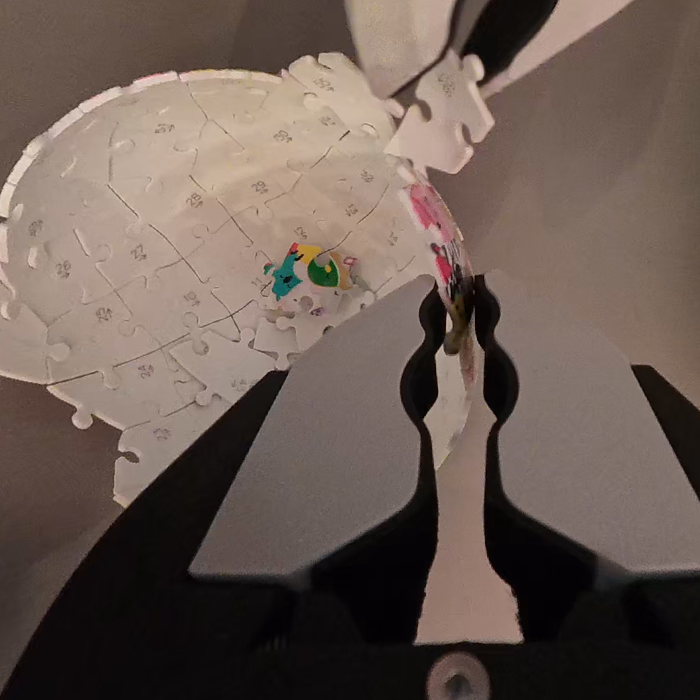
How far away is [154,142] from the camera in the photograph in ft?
0.546

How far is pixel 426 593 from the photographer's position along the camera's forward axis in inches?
9.01

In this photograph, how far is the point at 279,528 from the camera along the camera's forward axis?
7.4 cm

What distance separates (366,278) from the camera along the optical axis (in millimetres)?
217

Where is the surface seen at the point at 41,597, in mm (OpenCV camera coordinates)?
(-112, 92, 246)

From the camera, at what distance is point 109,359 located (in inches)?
7.50

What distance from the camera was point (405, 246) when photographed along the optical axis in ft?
0.628

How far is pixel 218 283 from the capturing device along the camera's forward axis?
211mm

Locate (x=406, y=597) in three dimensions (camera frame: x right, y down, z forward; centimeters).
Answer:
(2.6, 9.7, 22.3)

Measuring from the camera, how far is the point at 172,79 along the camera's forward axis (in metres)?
0.139

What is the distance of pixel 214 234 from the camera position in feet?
0.671
